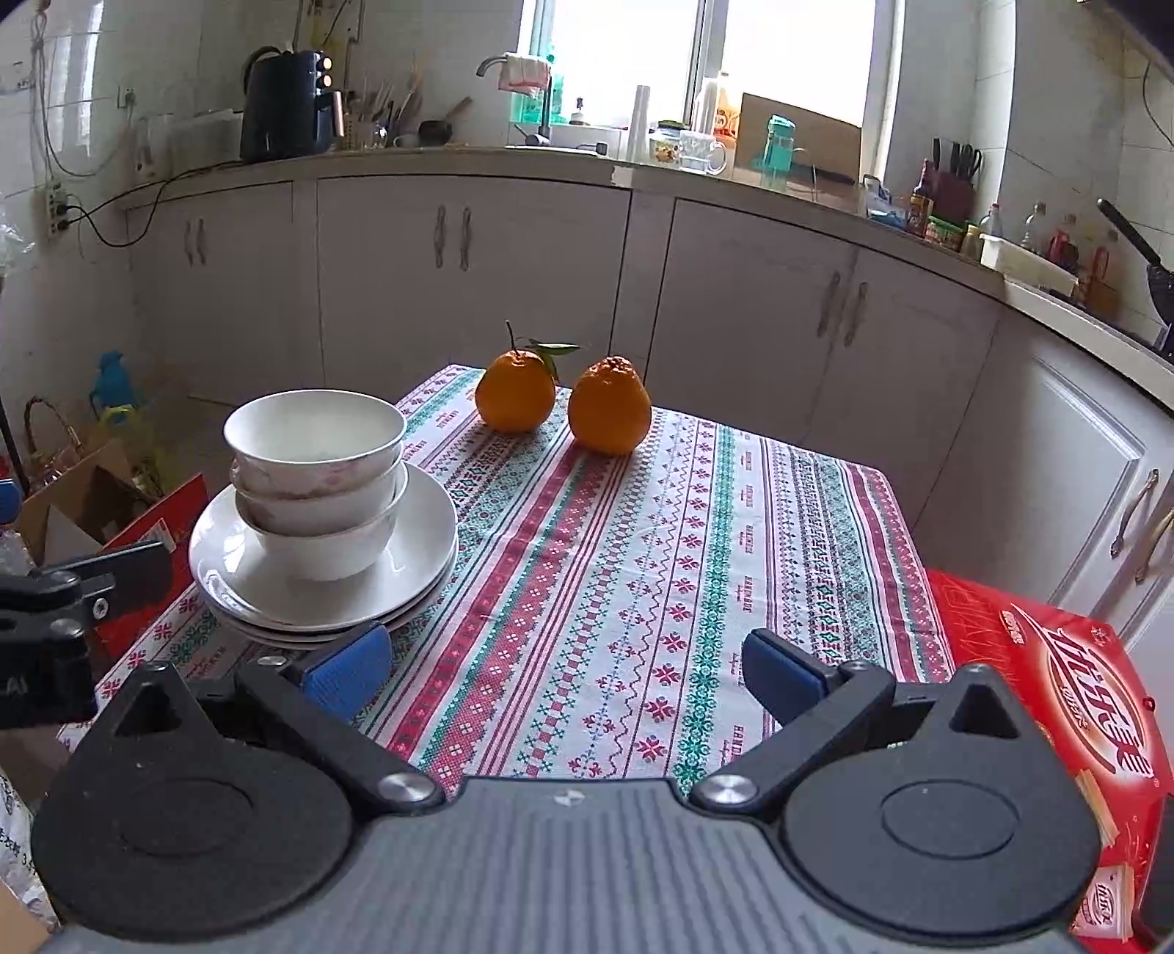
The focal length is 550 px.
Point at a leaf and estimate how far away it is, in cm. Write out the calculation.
Location: (555, 348)
Opposite edges: (530, 345), (575, 351)
Apparent size = √((575 − 530)² + (351 − 345)²) = 45 px
Physical size ≈ 4.5 cm
Distance = focal length × physical size ÷ apparent size = 550 × 4.5 ÷ 45 = 55.0 cm
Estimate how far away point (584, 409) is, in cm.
51.0
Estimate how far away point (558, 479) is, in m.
0.492
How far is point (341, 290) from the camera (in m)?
1.202
